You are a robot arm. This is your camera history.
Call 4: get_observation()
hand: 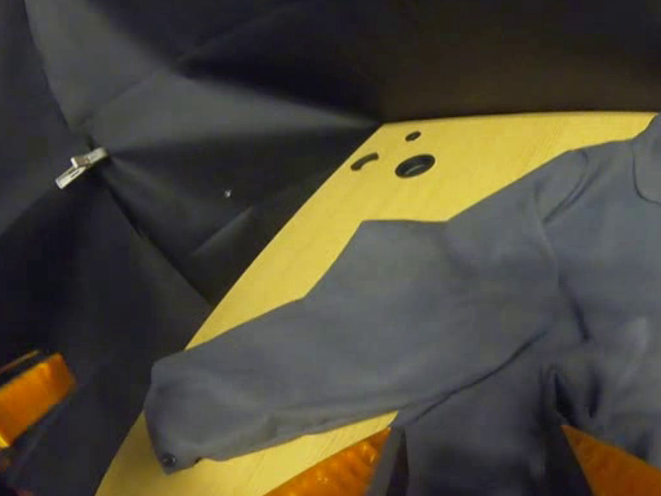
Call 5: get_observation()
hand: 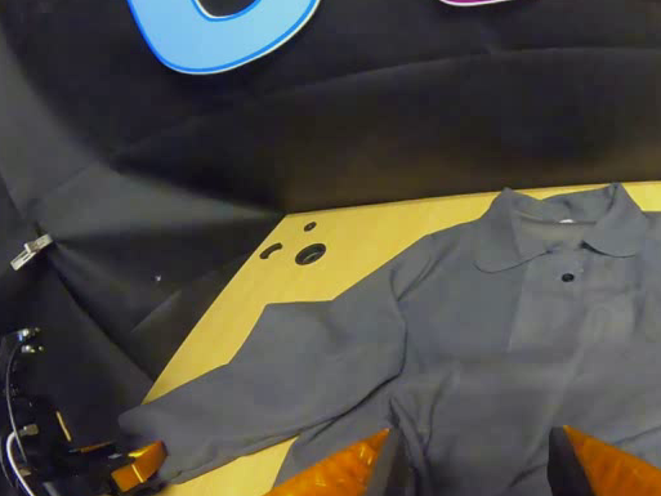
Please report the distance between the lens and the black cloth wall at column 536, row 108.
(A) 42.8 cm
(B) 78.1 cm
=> A
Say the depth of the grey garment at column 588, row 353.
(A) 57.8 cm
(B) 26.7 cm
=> B
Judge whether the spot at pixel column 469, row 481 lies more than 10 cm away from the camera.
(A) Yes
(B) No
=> A
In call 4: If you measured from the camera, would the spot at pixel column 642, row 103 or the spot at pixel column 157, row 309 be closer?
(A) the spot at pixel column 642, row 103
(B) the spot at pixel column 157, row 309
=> A
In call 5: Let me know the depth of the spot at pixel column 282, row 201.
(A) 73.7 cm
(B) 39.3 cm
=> A
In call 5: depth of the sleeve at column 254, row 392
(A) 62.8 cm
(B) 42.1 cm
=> B
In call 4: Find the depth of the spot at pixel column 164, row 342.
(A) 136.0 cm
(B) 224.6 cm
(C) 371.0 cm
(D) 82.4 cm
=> D
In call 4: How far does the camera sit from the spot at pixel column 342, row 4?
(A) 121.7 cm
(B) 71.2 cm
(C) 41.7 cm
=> C
